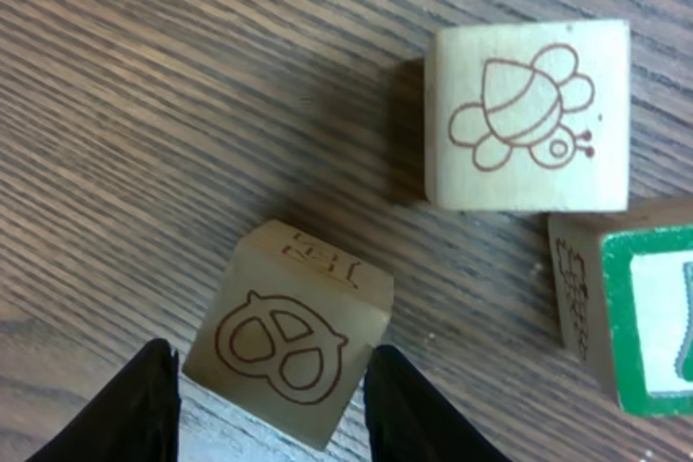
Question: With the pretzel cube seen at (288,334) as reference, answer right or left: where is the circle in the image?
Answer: Right.

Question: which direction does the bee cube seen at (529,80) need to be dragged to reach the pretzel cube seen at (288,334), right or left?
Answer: Left.

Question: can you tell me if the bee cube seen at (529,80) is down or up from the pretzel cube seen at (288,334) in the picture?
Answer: Up.

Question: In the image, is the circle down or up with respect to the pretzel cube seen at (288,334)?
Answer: Up.

